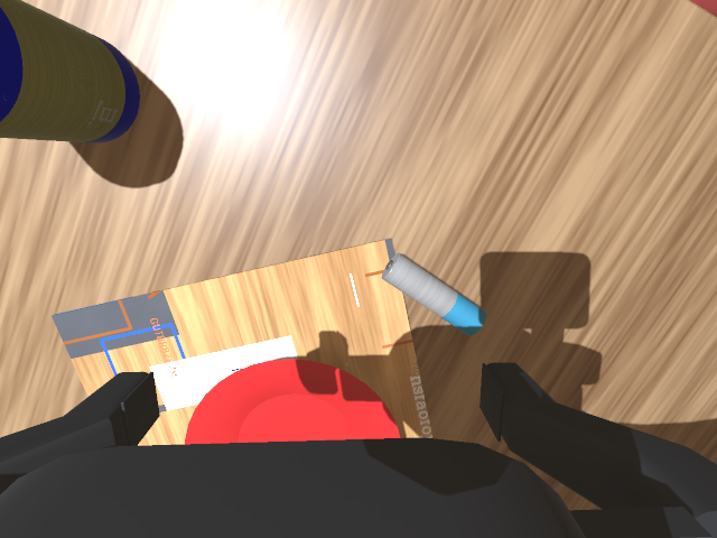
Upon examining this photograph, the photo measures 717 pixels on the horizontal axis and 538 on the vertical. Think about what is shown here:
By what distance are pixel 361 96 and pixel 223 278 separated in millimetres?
134

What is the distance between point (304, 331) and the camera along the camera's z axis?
0.263m

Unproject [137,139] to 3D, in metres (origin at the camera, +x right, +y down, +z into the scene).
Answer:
(-0.125, -0.073, 0.234)

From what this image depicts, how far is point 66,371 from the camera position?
0.271m

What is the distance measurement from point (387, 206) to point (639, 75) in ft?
0.513

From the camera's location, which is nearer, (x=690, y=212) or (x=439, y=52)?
(x=439, y=52)

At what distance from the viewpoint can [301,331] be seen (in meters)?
0.263

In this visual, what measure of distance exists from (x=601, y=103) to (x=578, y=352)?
0.504 ft

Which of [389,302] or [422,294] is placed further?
[389,302]

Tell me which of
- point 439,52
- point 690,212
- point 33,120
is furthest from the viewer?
point 690,212

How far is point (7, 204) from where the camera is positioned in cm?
24.3

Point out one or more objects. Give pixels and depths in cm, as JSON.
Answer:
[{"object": "battery", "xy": [434, 295], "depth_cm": 23.8}, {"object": "bottle", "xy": [3, 73], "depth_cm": 14.1}]

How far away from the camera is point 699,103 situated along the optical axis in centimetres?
23.2

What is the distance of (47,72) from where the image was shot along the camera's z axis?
0.160 m

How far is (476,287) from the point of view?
25.9cm

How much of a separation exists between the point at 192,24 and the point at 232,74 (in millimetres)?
31

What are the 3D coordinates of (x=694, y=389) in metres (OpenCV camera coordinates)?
(0.228, 0.082, 0.280)

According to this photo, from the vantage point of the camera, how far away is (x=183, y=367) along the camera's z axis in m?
0.268
